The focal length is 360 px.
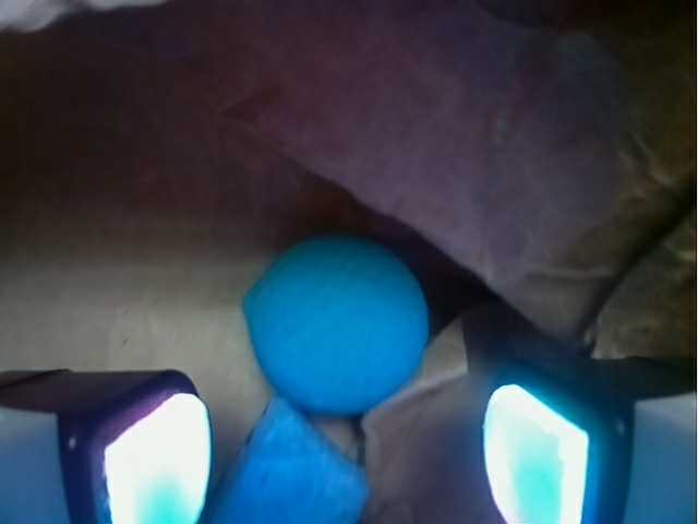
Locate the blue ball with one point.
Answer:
[335, 324]

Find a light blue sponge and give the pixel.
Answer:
(289, 475)

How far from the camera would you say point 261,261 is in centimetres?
11.8

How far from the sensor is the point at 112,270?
0.115 metres
